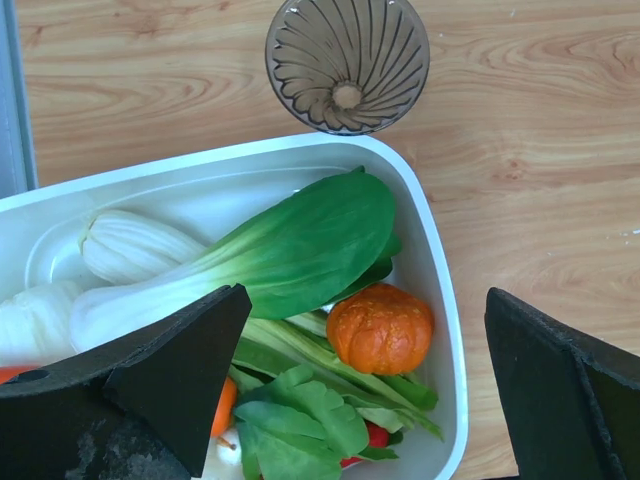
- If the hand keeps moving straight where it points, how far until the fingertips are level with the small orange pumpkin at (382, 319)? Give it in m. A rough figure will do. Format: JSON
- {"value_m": 0.07}
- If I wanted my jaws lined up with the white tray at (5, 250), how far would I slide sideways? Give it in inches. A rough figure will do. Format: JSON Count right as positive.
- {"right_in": -11}
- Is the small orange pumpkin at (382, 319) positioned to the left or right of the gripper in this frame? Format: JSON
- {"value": "right"}
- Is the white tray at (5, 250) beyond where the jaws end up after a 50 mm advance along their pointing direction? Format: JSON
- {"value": true}
